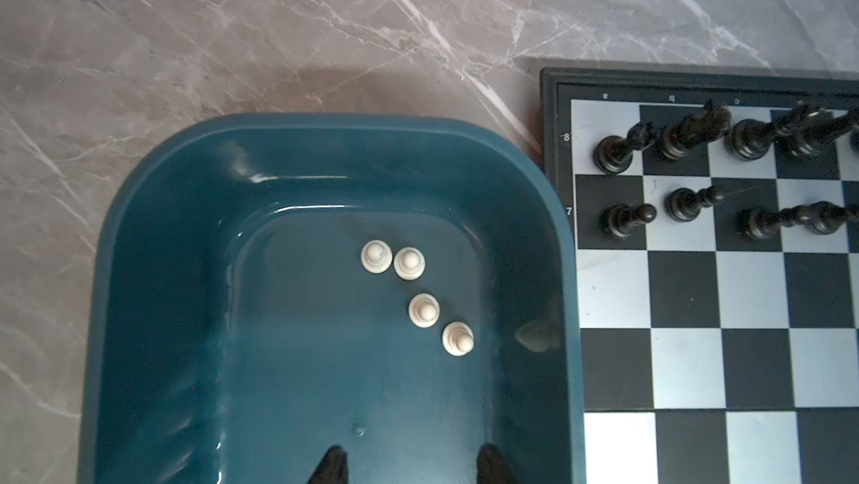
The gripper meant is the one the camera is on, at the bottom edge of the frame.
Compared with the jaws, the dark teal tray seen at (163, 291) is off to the left.
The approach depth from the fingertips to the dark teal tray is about 0.062 meters.
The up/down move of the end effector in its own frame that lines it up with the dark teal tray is 0.014 meters up.
